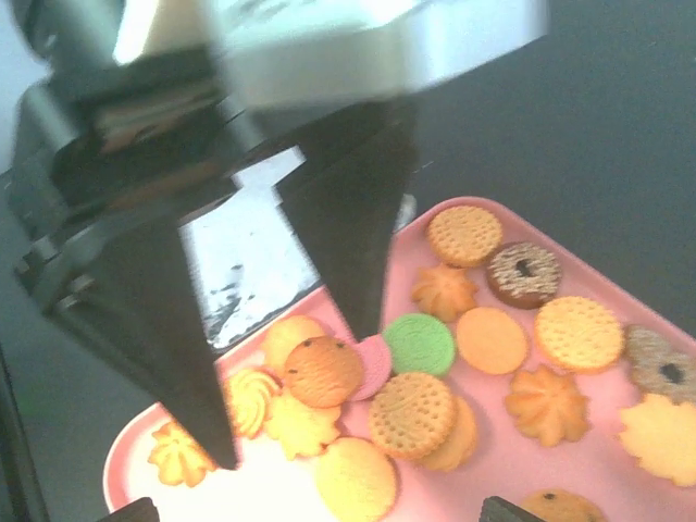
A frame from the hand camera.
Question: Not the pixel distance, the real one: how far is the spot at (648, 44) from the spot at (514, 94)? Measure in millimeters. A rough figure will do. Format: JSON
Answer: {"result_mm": 140}

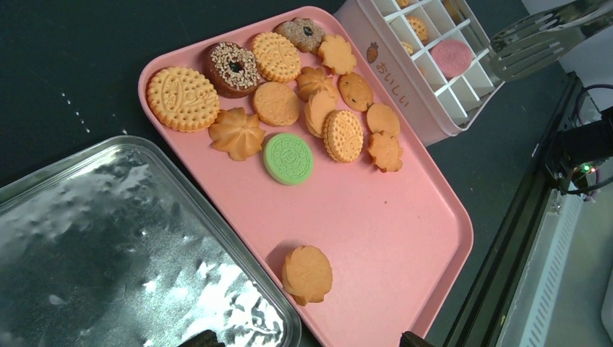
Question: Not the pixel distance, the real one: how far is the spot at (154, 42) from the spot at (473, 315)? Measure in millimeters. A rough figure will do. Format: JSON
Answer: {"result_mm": 382}

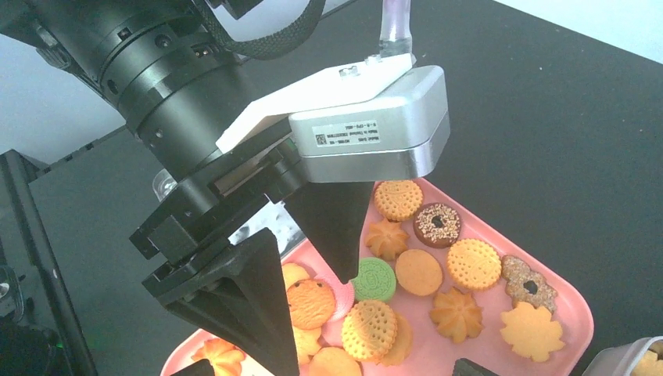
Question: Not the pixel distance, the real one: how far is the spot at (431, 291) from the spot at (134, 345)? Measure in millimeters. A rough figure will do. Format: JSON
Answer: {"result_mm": 264}

